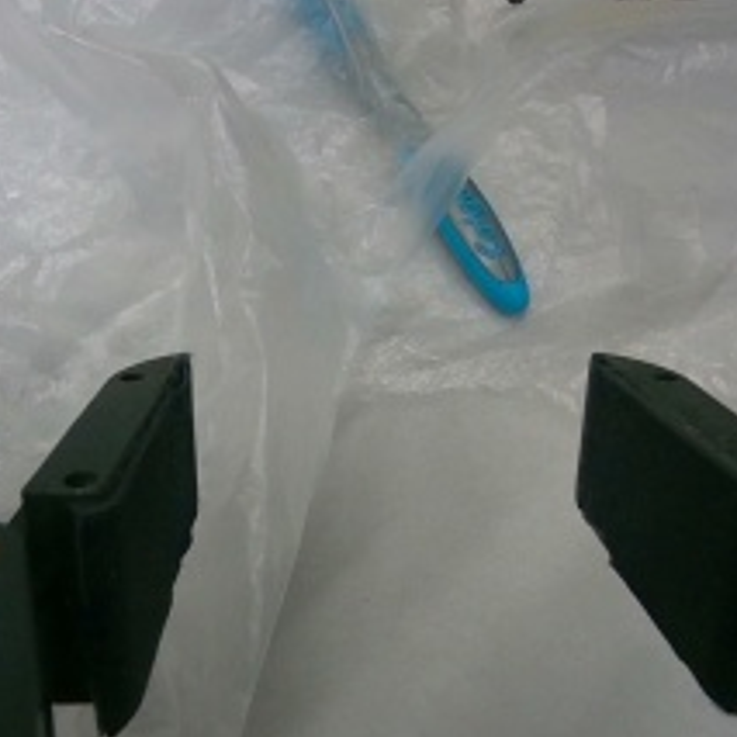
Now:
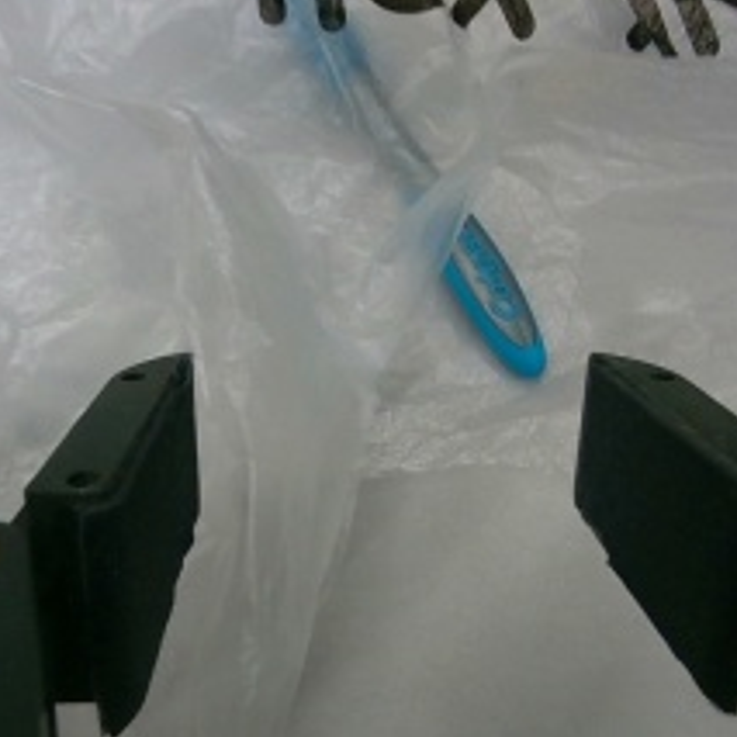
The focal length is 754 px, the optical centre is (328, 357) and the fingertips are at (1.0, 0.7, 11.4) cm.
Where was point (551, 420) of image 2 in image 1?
[534, 352]
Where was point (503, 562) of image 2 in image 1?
[488, 483]
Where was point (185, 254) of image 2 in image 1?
[197, 196]
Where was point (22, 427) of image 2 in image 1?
[36, 352]
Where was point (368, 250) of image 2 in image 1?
[371, 195]
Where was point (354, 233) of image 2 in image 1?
[358, 179]
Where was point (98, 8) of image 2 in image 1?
out of view
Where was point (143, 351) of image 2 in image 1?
[153, 284]
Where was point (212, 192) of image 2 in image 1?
[230, 132]
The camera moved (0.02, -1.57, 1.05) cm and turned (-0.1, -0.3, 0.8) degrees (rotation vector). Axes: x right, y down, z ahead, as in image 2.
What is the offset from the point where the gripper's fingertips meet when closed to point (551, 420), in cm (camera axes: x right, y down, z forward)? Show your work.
Same point in image 1: (534, 352)
Lens distortion: small
Corrected for the turn = (534, 352) rotated by (0.1, 0.3, -0.8) degrees = (538, 348)
Parallax in y = 348 - 420 = -72 px
Pixels from centre = 348 - 357 = -9 px
Depth = (focal length * move down - pixels from centre * move ahead) / parallax = (754 * (-1.57) - (-9) * 1.05) / (-72) = (-1183.78 - (-9.45)) / (-72) = -1174.33 / (-72) = 16.3 cm
Right of the camera = (x - centre x) * depth / focal length = (551 - 328) * 16.3 / 754 = 4.8 cm
Down from the camera = (y - centre y) * depth / focal length = (420 - 357) * 16.3 / 754 = 1.4 cm
Offset = (right, down, depth) - fingertips = (4.8, 1.4, 16.3) - (1.0, 0.7, 11.4) = (3.8, 0.7, 4.9) cm
Between the fingers? no
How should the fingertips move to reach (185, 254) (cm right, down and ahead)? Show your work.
Same point in image 1: (197, 196)
Lens distortion: small
Corrected for the turn = (197, 196) rotated by (0.1, 0.3, -0.8) degrees = (199, 197)
Parallax in y = 197 - 254 = -57 px
Pixels from centre = 197 - 357 = -160 px
Depth = (focal length * move down - pixels from centre * move ahead) / parallax = (754 * (-1.57) - (-160) * 1.05) / (-57) = (-1183.78 - (-168)) / (-57) = -1015.78 / (-57) = 17.8 cm
Right of the camera = (x - centre x) * depth / focal length = (185 - 328) * 17.8 / 754 = -3.4 cm
Down from the camera = (y - centre y) * depth / focal length = (254 - 357) * 17.8 / 754 = -2.4 cm
Offset = (right, down, depth) - fingertips = (-3.4, -2.4, 17.8) - (1.0, 0.7, 11.4) = (-4.4, -3.1, 6.4) cm
Between the fingers? no
